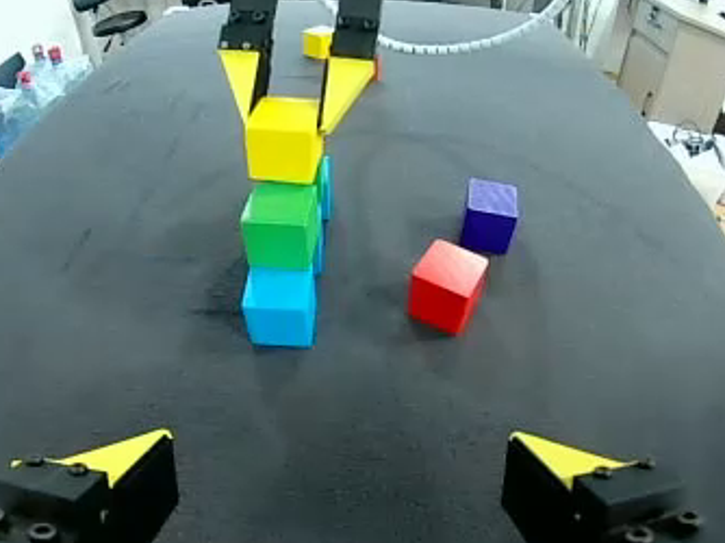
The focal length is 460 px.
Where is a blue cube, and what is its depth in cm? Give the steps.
Pixel: (281, 296)
Opposite edges: (241, 305), (315, 309)
Size in the image = √((315 - 241)² + (309 - 305)²) = 74 px
Physical size ≈ 3.3 cm
Depth = focal length · physical size / size in the image = 460 · 3.3 / 74 = 20.5 cm
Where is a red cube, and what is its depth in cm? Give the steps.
Pixel: (450, 274)
Opposite edges: (428, 325), (461, 249)
Size in the image = √((461 - 428)² + (325 - 249)²) = 83 px
Physical size ≈ 4.1 cm
Depth = focal length · physical size / size in the image = 460 · 4.1 / 83 = 22.7 cm
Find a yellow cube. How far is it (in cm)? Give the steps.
Pixel: (281, 131)
Opposite edges: (246, 140), (322, 140)
Size in the image = 322 - 246 = 76 px
Physical size ≈ 3.4 cm
Depth = focal length · physical size / size in the image = 460 · 3.4 / 76 = 20.6 cm
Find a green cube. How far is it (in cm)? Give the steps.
Pixel: (281, 220)
Opposite edges: (281, 183), (281, 268)
Size in the image = 268 - 183 = 85 px
Physical size ≈ 4.0 cm
Depth = focal length · physical size / size in the image = 460 · 4.0 / 85 = 21.6 cm
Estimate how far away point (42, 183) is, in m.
0.330
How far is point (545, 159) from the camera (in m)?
0.341
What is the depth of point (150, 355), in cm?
21.8
